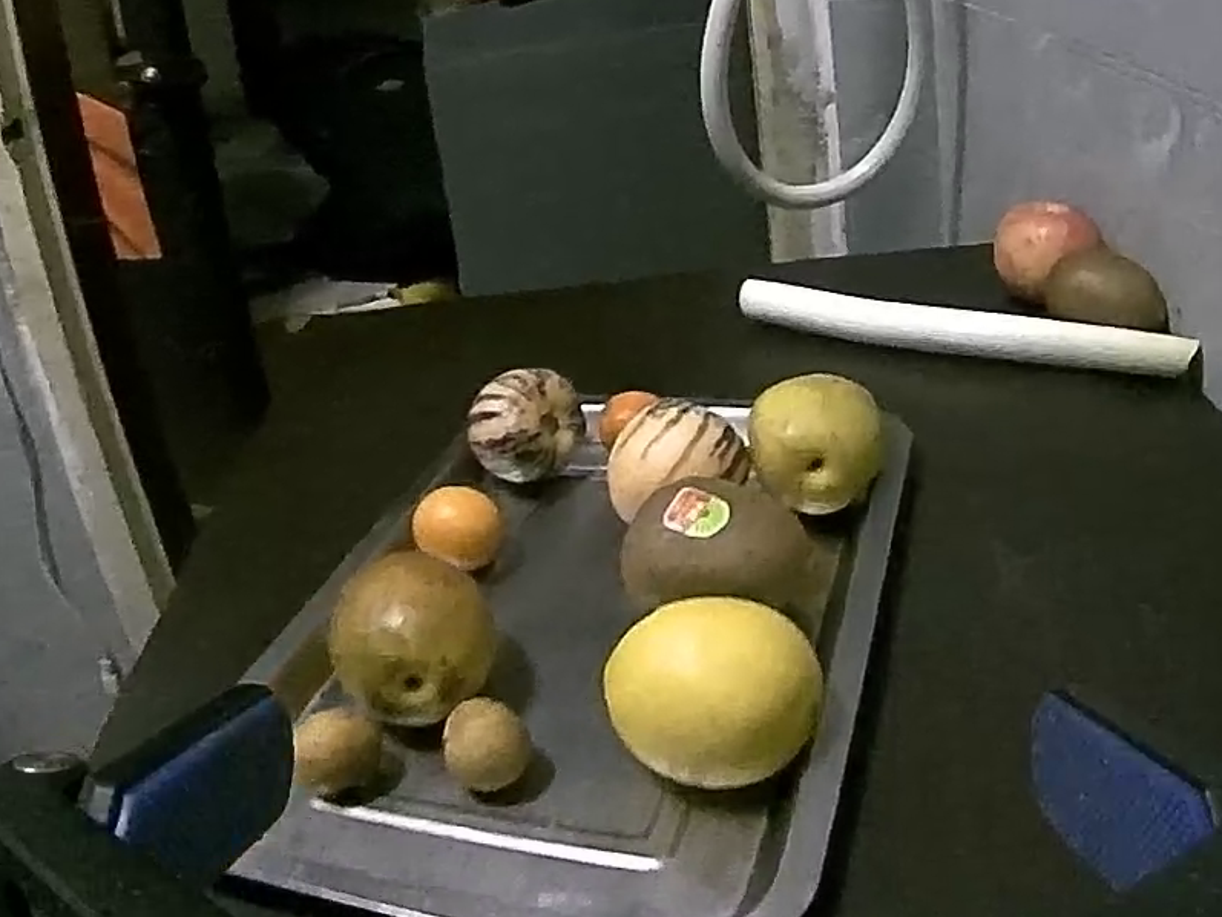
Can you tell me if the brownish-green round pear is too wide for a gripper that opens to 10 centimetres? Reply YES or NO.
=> NO
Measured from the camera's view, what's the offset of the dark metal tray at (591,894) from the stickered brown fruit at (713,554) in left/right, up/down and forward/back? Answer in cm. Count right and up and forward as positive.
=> [-4, -9, -9]
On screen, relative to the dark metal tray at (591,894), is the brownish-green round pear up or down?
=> up
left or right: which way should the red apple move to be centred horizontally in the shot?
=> left
